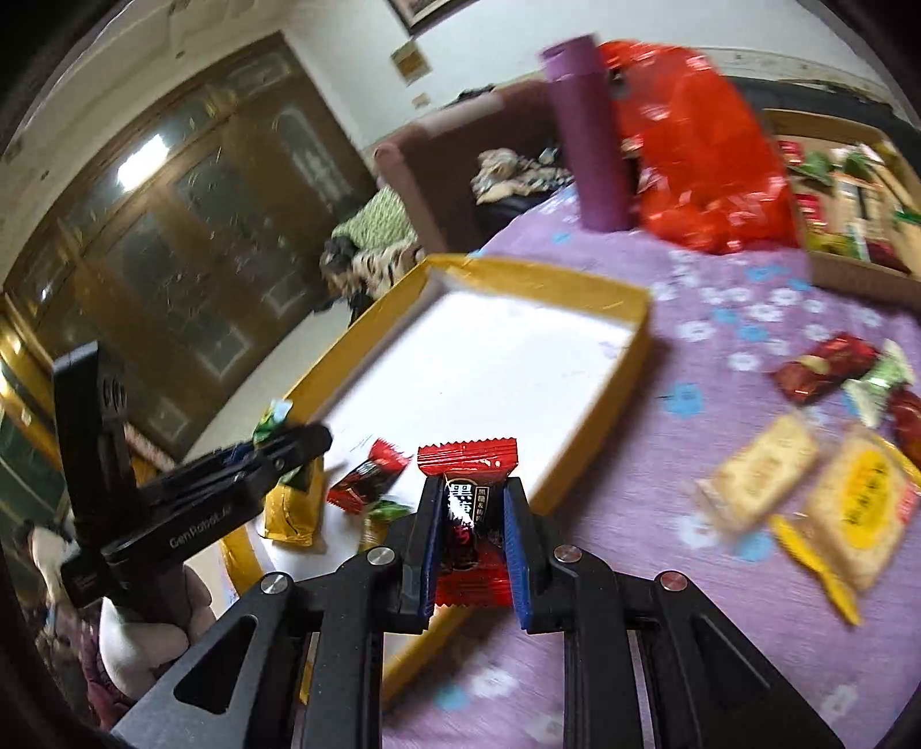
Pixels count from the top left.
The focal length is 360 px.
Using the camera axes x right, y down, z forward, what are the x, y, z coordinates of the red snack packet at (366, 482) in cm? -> -7.0, 5.9, 23.0
